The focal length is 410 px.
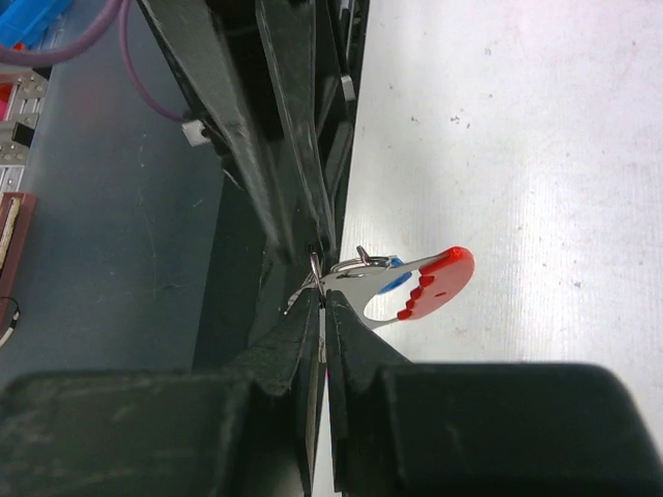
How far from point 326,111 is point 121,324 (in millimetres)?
450

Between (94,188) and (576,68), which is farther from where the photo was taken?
(94,188)

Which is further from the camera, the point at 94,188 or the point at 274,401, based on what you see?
the point at 94,188

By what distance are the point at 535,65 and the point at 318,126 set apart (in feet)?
1.194

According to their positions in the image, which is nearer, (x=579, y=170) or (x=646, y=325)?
(x=646, y=325)

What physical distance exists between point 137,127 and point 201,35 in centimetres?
51.2

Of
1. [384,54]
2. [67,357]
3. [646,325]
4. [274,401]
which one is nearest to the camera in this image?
[274,401]

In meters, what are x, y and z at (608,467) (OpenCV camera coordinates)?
(0.020, 0.016, 0.029)

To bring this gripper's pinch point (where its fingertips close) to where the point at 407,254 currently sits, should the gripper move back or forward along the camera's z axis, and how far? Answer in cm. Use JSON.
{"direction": "forward", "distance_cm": 26.0}

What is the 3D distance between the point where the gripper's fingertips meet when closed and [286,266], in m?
0.300

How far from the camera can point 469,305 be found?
1.243 feet

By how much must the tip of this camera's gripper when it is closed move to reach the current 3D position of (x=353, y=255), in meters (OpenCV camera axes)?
(0.028, -0.010, 0.277)

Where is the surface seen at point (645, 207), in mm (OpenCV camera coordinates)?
(275, -34, 351)

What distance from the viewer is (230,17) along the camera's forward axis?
0.126 meters

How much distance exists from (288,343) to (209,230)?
421 millimetres

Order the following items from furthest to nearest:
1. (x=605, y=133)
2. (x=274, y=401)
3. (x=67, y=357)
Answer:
(x=67, y=357)
(x=605, y=133)
(x=274, y=401)

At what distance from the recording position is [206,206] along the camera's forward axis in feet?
1.637

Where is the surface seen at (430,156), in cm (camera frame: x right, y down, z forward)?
(10.5, -9.4, 42.5)

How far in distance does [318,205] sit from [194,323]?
0.382 meters

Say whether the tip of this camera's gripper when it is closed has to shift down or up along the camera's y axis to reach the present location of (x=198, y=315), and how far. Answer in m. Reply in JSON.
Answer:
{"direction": "down", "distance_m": 0.060}

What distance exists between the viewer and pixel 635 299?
338 mm

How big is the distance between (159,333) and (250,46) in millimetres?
428

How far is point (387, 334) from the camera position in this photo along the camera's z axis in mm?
397

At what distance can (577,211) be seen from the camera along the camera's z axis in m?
0.367

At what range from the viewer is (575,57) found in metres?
0.399

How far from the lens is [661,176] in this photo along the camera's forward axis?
1.156ft

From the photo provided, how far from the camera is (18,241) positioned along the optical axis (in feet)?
1.900
